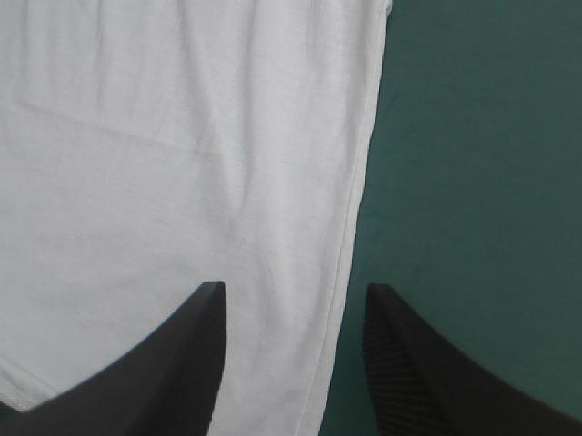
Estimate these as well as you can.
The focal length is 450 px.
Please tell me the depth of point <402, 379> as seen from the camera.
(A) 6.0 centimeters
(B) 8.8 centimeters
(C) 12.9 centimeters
B
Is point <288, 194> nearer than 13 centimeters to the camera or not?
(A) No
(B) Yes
A
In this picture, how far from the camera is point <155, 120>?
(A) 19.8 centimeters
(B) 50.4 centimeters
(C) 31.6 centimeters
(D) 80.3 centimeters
C
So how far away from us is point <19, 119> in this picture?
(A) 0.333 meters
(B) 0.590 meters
A
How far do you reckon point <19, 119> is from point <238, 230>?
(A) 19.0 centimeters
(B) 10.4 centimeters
A
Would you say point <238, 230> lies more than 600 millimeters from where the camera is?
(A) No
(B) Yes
A
